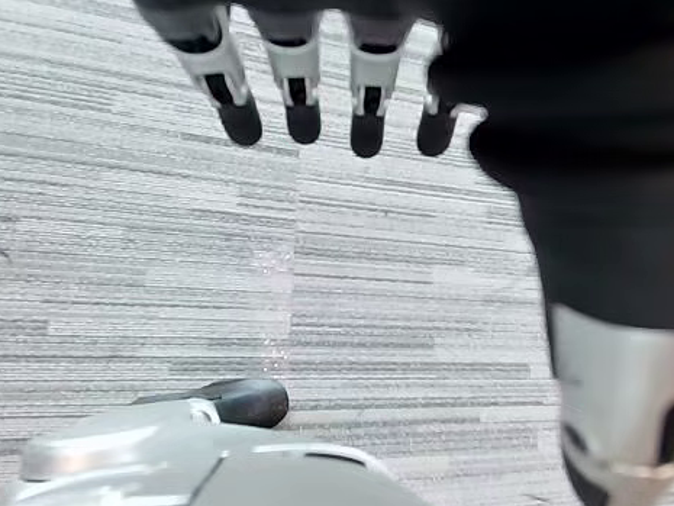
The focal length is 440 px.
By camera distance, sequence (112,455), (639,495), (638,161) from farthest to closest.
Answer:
(112,455) > (639,495) > (638,161)

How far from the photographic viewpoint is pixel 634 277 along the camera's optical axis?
0.070 meters

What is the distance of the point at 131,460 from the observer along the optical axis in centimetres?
26.7

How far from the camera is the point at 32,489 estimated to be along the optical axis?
0.820 ft

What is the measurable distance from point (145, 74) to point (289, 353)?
0.416 m

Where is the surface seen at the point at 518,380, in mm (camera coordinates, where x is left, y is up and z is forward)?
(-279, -196, 667)

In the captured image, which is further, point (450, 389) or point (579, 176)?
point (450, 389)

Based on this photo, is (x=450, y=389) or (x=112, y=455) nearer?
(x=112, y=455)

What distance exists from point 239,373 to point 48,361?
20.6 centimetres

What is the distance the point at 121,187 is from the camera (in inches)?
21.99

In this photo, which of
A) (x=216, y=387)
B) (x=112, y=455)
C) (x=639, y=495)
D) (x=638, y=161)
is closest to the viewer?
(x=638, y=161)

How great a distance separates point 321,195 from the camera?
633 mm

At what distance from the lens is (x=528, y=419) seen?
2.166 feet

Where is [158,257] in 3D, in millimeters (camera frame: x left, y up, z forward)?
(220, -5, 556)

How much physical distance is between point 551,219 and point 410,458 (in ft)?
1.972

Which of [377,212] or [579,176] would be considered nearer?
[579,176]

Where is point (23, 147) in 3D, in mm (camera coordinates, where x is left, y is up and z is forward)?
(374, 128, 541)

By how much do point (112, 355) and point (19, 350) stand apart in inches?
3.63

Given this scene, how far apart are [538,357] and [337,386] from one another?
13.15 inches

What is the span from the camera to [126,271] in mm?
544

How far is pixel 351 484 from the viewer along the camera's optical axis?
0.681 ft

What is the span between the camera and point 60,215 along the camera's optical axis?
1.763 ft

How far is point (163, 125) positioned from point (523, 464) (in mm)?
699
